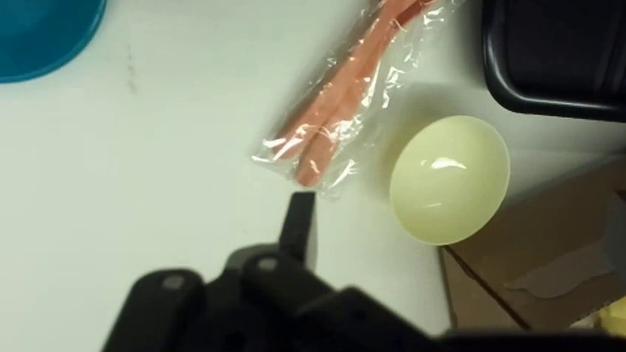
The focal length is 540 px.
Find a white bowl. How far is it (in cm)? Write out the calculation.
Position in the image: (449, 181)
Edges: (402, 228), (497, 133)
Size in pixels = sqrt((497 - 402)^2 + (228 - 133)^2) = 134 px
True size ≈ 8.4 cm
Distance = focal length * true size / size in pixels = 540 * 8.4 / 134 = 33.9 cm
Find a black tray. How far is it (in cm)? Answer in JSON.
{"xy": [619, 9], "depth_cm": 37.4}
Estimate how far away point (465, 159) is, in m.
0.368
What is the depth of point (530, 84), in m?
0.354
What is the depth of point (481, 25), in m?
0.318
